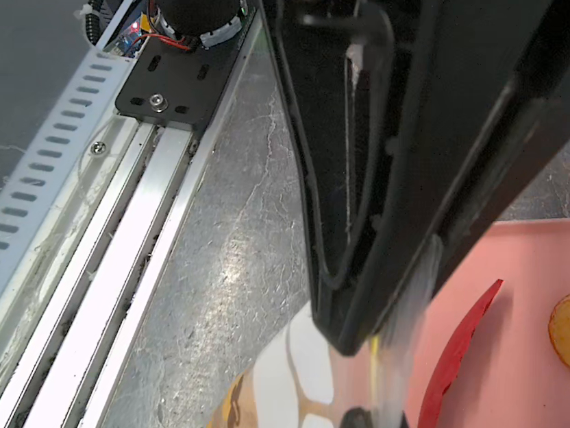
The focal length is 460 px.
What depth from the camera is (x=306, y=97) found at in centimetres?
10.1

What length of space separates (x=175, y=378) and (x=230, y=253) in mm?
73

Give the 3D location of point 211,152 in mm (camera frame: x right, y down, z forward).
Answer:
(-49, -42, 346)

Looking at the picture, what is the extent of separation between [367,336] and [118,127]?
0.311 metres

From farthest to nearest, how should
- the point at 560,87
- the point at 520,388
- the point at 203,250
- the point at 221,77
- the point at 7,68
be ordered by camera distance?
the point at 7,68 > the point at 221,77 > the point at 203,250 > the point at 520,388 > the point at 560,87

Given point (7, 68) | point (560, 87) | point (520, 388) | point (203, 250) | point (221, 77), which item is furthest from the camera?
point (7, 68)

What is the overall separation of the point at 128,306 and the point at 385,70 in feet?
0.914

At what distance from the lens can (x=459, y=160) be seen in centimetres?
7.3

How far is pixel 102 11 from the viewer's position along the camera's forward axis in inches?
16.38

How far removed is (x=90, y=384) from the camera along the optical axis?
293 mm

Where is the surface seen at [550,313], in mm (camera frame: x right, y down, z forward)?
(160, 57, 255)

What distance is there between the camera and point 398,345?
0.091 meters

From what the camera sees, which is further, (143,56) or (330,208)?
(143,56)

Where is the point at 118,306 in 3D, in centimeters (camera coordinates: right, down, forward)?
(-9.7, 5.2, 31.1)

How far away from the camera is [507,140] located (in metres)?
0.075

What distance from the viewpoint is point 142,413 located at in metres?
0.280

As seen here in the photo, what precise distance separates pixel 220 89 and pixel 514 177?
30.8 cm

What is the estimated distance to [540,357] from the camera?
24.7cm

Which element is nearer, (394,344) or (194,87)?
(394,344)

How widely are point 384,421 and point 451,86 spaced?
60 millimetres

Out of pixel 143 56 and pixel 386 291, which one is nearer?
pixel 386 291

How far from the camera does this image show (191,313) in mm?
298
